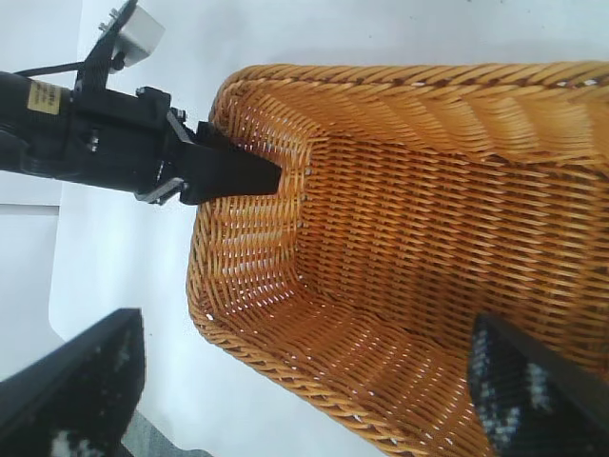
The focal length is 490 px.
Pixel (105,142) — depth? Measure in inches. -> About 10.5 inches.
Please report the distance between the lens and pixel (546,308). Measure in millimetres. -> It's roughly 268 millimetres from the lens.
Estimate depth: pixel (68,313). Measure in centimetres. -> The camera is 66.5 centimetres from pixel (68,313).
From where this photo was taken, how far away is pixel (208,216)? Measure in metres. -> Approximately 0.334 metres.
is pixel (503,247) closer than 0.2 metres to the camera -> No
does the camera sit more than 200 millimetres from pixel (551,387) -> No
